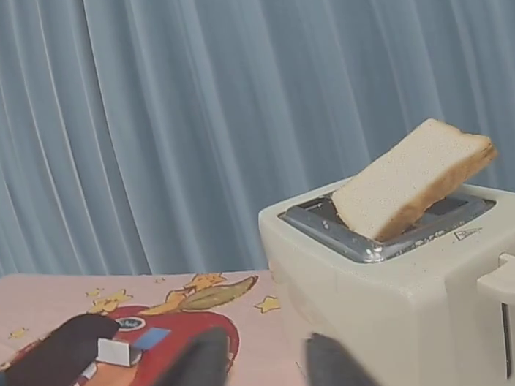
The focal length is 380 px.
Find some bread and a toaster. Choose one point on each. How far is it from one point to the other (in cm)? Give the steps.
Bread: at (380, 204), depth ~ 22.3 cm
Toaster: at (457, 313), depth ~ 14.2 cm
Difference across the image ~ 3.6 cm
Depth difference = 22.3 - 14.2 = 8.1 cm
Total distance = sqrt(difference across the image**2 + depth difference**2) = sqrt(3.6**2 + 8.1**2) = 8.9 cm
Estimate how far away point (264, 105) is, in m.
1.075
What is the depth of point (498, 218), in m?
0.179
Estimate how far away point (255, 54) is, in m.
1.056
